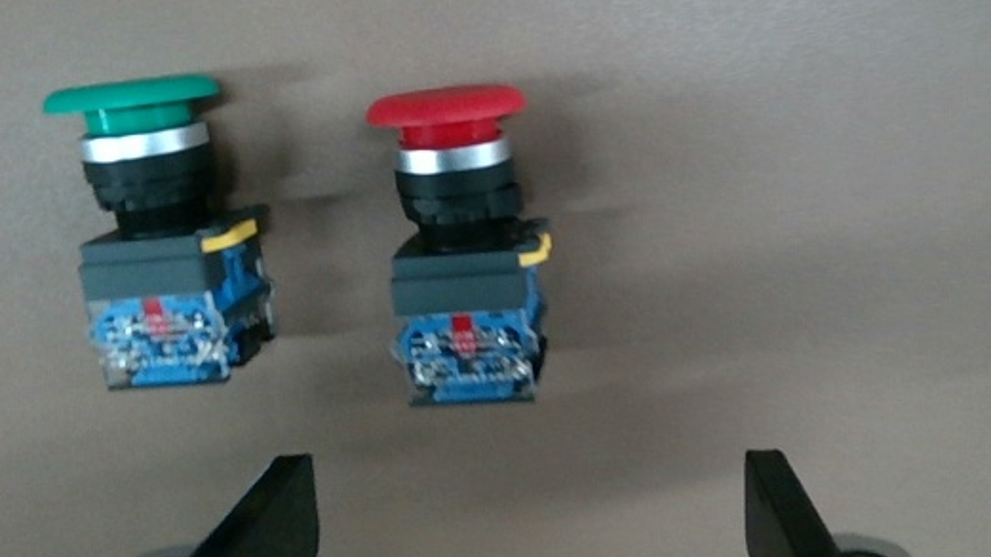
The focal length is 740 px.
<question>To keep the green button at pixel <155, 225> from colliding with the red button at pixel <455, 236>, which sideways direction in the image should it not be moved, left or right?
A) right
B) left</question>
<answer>A)</answer>
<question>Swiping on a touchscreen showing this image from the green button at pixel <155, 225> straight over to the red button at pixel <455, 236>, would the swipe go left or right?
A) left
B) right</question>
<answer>B)</answer>
